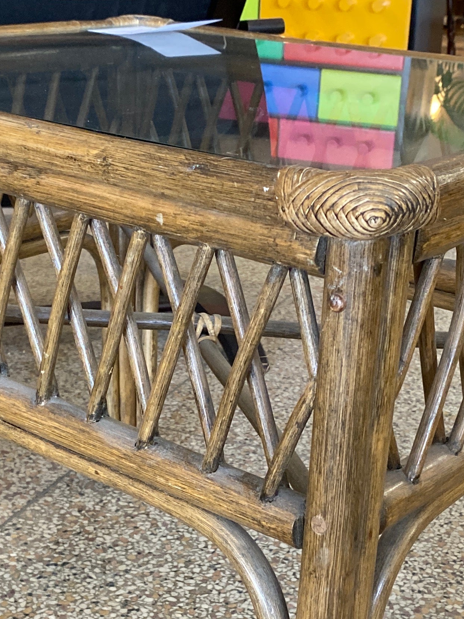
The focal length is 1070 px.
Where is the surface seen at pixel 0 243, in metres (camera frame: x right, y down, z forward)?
(-0.16, -0.05, 0.77)

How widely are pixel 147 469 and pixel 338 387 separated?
0.61ft

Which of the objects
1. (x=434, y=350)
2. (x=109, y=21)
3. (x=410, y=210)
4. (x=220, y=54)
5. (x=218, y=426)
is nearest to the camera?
(x=410, y=210)

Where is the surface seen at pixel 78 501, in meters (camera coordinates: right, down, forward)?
(-0.20, 0.25, 1.40)

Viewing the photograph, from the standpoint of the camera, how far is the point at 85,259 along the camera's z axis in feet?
7.87

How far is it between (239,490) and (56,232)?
243 millimetres

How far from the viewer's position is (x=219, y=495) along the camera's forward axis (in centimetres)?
66

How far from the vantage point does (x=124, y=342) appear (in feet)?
3.38

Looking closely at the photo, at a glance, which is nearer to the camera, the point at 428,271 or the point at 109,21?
the point at 428,271

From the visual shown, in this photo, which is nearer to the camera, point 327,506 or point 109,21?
point 327,506

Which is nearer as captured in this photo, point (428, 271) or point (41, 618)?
point (428, 271)

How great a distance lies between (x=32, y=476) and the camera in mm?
1462

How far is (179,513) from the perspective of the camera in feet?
2.27

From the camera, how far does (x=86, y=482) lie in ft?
4.76

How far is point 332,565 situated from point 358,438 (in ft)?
0.26

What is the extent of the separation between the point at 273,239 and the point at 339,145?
0.13m

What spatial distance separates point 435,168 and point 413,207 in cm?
6

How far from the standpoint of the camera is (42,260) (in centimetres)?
248

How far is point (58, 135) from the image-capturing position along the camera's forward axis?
0.67m

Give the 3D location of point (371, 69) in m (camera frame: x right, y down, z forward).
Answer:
(0.13, -0.22, 1.04)

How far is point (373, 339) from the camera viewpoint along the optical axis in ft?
1.84

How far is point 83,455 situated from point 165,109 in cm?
26

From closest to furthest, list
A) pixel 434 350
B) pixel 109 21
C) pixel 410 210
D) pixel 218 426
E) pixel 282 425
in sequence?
1. pixel 410 210
2. pixel 218 426
3. pixel 434 350
4. pixel 109 21
5. pixel 282 425
